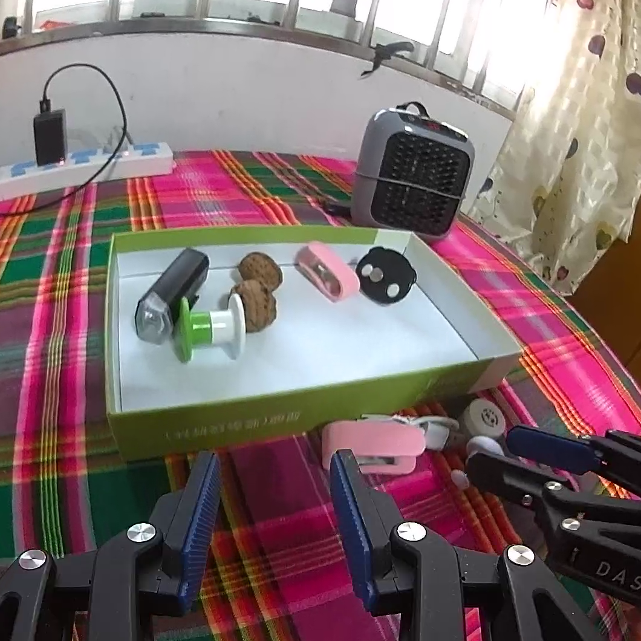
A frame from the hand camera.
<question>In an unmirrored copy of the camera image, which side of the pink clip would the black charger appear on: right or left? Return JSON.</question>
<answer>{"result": "left"}</answer>
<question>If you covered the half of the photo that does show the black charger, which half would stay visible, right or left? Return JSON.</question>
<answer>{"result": "right"}</answer>
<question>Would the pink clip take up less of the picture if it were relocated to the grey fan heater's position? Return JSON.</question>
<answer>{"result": "yes"}</answer>
